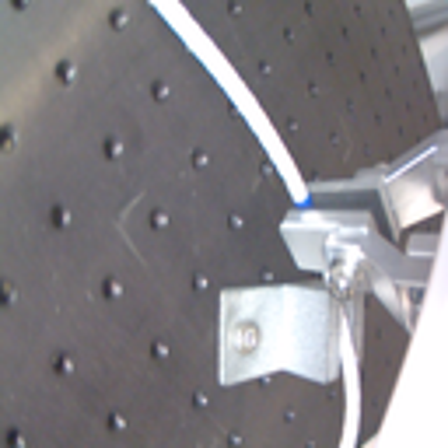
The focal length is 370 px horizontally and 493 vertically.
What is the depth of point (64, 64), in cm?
10.9
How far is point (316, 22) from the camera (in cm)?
18.6
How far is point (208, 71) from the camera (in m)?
0.140
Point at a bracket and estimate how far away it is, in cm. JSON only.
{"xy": [271, 334], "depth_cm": 15.7}
